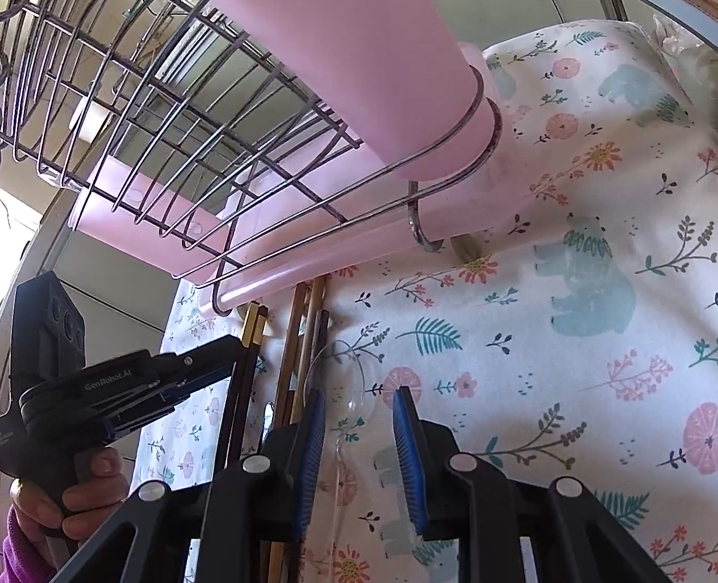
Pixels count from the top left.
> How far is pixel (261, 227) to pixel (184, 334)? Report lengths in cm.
17.8 cm
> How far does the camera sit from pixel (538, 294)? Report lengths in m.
0.135 m
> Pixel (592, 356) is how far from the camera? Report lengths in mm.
107 mm
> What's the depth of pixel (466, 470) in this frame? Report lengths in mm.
74 mm
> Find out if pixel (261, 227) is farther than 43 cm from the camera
no
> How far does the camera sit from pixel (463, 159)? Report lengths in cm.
13.2 cm
